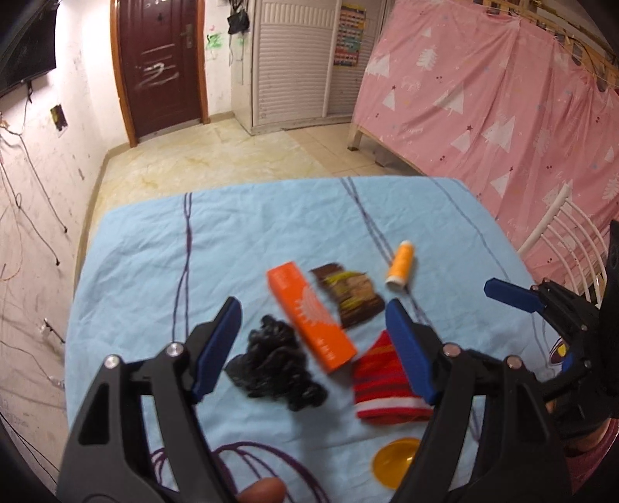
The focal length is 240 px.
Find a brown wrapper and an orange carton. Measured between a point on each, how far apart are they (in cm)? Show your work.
Brown wrapper: pixel (348, 298), depth ≈ 18.6 cm
Orange carton: pixel (309, 313), depth ≈ 16.7 cm
Gap across the image ≈ 3.1 cm
Depth gap = 18.6 - 16.7 = 1.9 cm
Total distance = sqrt(gap across the image^2 + depth gap^2) = sqrt(3.1^2 + 1.9^2) = 3.6 cm
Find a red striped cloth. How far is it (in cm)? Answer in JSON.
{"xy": [387, 382], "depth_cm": 13.7}
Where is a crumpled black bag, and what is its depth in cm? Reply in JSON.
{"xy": [274, 364], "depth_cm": 13.3}
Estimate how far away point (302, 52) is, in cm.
154.3
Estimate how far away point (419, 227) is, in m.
0.278
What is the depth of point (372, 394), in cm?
13.4
